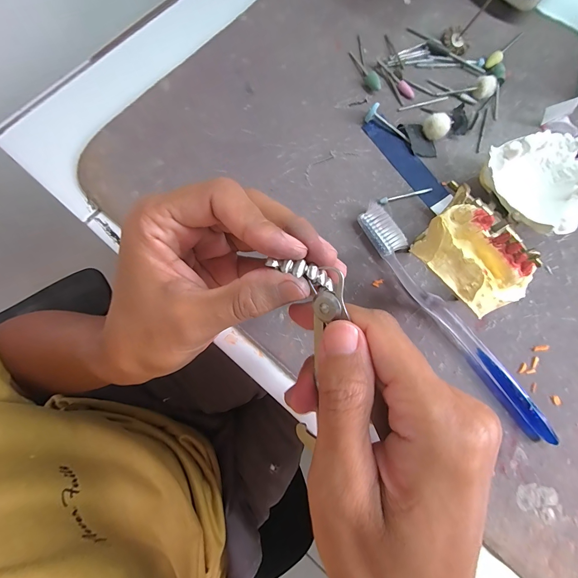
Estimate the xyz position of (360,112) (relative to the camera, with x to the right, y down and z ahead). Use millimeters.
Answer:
(58, -141, 242)

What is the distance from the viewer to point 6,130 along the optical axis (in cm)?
22.7

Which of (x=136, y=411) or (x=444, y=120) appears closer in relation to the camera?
(x=444, y=120)

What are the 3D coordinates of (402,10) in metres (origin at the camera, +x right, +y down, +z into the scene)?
(0.099, -0.244, 0.265)

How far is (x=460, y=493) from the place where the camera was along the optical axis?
0.09 metres

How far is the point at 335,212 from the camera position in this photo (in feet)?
0.73

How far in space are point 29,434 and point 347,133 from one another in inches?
13.53

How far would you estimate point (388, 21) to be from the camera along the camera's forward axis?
0.863 feet

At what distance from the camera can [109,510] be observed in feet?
0.83

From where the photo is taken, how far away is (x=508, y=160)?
0.20 metres

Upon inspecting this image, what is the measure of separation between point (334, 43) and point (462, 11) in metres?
0.12

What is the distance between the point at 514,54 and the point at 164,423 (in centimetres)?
52.7

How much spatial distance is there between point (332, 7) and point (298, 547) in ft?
2.40

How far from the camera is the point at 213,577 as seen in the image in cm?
36.5

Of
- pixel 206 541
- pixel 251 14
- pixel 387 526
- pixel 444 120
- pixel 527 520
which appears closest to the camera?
pixel 387 526

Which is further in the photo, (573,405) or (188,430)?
(188,430)

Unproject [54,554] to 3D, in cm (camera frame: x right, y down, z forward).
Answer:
(-14.4, 16.3, 18.5)

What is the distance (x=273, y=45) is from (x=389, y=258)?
20.5 cm

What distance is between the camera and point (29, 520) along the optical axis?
0.19 m

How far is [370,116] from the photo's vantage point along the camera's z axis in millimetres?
235

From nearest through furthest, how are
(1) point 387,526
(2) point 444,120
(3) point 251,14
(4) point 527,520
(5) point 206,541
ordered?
(1) point 387,526
(4) point 527,520
(2) point 444,120
(3) point 251,14
(5) point 206,541

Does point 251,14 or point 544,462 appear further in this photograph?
point 251,14

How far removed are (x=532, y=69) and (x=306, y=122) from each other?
204 millimetres
